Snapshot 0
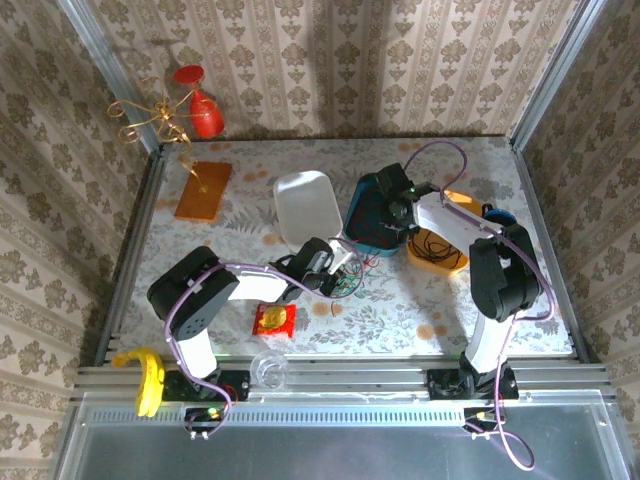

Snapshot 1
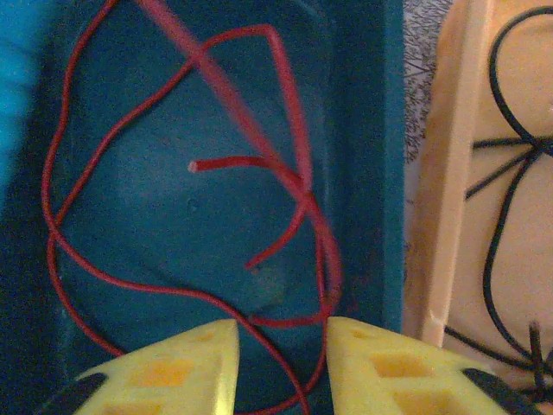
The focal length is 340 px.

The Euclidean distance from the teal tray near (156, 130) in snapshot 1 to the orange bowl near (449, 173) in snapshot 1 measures one hundred thirty-one millimetres.
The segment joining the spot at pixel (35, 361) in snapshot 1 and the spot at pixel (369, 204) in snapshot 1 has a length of one hundred sixty-five millimetres.
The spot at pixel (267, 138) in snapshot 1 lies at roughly one hundred sixty millimetres from the camera.
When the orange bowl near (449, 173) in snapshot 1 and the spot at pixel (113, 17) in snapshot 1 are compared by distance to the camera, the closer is the orange bowl near (449, 173) in snapshot 1.
